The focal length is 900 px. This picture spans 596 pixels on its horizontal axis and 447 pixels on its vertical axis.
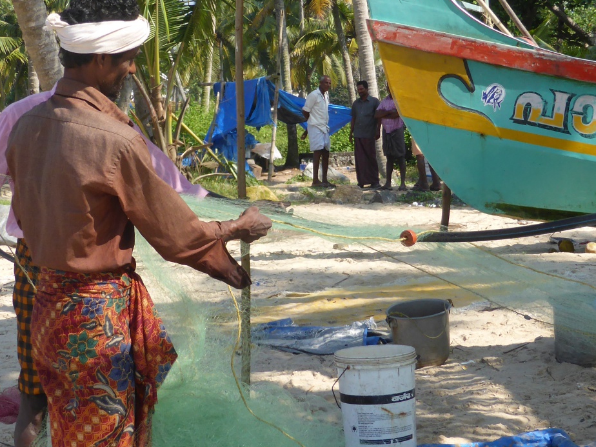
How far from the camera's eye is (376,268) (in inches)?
304

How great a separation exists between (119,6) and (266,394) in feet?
4.71

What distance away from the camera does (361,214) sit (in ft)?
35.7

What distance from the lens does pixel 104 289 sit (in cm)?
212

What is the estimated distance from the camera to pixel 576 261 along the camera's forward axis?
7.46 metres

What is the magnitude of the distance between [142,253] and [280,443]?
3.11 ft

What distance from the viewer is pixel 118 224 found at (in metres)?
2.13

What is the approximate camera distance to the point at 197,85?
13354 mm

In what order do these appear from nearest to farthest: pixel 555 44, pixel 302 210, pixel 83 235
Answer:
pixel 83 235 < pixel 302 210 < pixel 555 44

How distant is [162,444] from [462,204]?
10.1m

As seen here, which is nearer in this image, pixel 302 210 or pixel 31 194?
pixel 31 194

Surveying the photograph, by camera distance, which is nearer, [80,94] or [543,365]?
[80,94]

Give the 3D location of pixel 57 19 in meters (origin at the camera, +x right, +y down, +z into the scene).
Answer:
(-0.61, -0.52, 2.21)

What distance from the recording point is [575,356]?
489 centimetres

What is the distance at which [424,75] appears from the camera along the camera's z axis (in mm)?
6831

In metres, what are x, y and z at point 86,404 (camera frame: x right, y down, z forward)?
(-0.50, 0.42, 2.09)

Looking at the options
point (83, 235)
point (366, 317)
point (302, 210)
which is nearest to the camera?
point (83, 235)

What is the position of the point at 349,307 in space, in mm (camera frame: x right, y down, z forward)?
(350, 579, 6267)

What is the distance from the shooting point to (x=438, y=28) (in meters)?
6.93

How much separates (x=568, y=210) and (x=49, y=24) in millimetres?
5949

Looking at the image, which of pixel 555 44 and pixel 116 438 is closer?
pixel 116 438

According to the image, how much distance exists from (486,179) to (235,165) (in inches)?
365

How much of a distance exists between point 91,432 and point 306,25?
109 feet
